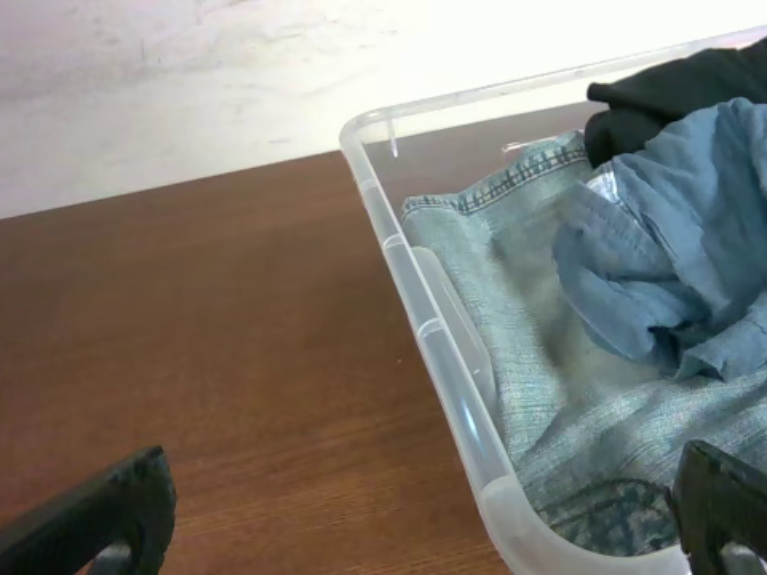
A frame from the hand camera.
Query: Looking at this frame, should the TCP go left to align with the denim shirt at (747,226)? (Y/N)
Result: N
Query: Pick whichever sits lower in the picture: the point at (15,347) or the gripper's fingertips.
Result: the gripper's fingertips
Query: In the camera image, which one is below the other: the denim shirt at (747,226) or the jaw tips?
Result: the jaw tips
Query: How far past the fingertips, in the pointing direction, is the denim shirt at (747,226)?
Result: 4.6 in
